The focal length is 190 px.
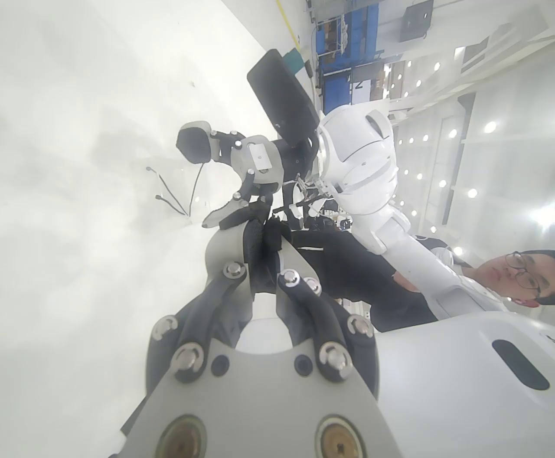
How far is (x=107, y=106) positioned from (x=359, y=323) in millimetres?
320

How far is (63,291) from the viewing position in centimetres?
19.1

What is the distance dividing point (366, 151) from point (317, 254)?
0.707 m

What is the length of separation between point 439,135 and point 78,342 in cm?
715.7

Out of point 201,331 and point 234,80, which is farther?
point 234,80

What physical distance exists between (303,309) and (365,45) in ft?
19.758

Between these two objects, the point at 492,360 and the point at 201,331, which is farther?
the point at 492,360

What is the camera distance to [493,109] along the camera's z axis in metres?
3.866

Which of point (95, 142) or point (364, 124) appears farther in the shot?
point (364, 124)

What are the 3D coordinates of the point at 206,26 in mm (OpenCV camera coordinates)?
(-119, -392, 378)

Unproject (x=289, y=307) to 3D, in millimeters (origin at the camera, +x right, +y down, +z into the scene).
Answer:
(10, 35, 85)

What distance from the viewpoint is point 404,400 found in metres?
0.275

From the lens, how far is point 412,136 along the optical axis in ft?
19.057

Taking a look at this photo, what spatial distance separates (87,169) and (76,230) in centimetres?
6.6

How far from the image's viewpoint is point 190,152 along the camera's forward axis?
0.257 meters

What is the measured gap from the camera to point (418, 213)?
5486 mm

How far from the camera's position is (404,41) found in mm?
4085

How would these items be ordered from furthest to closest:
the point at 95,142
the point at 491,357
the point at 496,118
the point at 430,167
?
1. the point at 430,167
2. the point at 496,118
3. the point at 491,357
4. the point at 95,142

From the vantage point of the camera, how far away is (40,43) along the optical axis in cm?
17.4

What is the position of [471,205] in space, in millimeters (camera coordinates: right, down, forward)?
(4516, -487, 4256)

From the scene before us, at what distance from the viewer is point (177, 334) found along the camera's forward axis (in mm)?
70

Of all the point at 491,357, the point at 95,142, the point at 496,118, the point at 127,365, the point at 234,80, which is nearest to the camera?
the point at 95,142

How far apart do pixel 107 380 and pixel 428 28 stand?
21.003 ft
